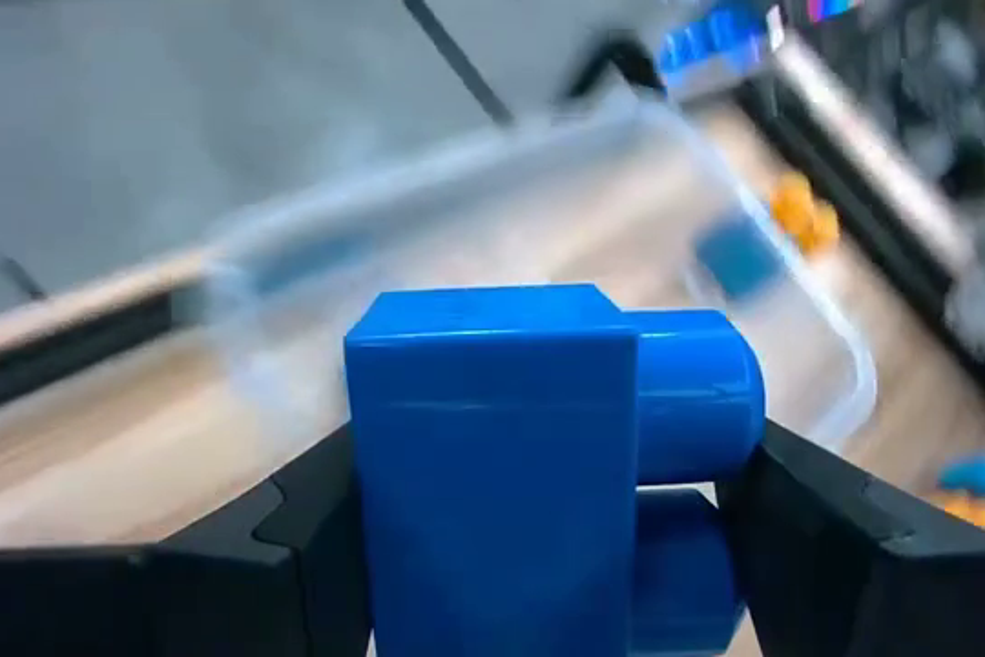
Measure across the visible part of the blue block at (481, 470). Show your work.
Physical size ~ 3.6 cm
Opposite edges: (358, 470), (633, 470)
Apparent size = 633 - 358 = 275 px
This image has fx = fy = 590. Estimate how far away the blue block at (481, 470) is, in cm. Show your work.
Depth = focal length * physical size / apparent size = 590 * 3.6 / 275 = 7.7 cm
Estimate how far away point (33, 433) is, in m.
0.277
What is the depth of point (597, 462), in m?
0.076
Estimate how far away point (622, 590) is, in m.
0.081
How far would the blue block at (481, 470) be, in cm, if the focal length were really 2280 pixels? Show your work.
Depth = focal length * physical size / apparent size = 2280 * 3.6 / 275 = 29.8 cm
